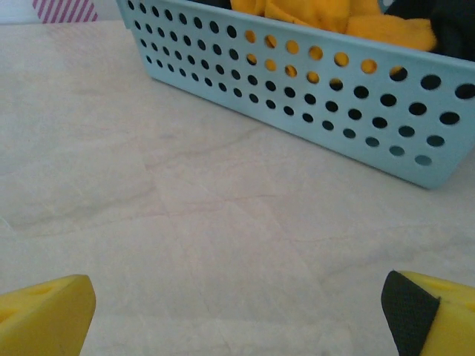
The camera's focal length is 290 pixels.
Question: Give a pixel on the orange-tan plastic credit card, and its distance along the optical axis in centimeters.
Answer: not visible

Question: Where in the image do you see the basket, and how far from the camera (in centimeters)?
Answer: (x=297, y=89), 19.1 cm

